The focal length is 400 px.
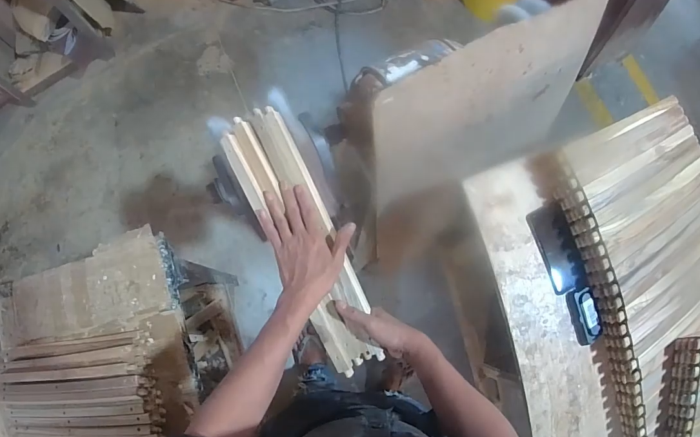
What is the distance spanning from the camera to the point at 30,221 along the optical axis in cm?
156.9

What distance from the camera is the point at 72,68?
1.72 meters

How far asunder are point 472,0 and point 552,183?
4.760 ft

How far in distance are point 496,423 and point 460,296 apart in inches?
33.52

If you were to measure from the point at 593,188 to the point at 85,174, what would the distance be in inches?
79.01

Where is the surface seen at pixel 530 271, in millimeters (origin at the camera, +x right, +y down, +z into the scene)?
(336, 100, 675)

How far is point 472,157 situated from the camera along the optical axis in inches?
36.00

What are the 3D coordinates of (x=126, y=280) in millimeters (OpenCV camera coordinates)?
(-476, 143, 758)

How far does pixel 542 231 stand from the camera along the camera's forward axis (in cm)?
69.3

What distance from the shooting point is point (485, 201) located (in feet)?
2.28

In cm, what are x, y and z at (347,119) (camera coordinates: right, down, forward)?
(-0.1, -18.8, 74.9)

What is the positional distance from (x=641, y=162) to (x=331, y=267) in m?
0.66

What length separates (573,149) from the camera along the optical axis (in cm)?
62.8

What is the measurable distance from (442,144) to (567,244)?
1.061ft

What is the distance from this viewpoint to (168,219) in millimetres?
1532

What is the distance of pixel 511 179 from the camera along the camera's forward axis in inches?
27.47

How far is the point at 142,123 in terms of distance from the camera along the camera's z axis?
1.66 meters

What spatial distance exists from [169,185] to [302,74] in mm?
776
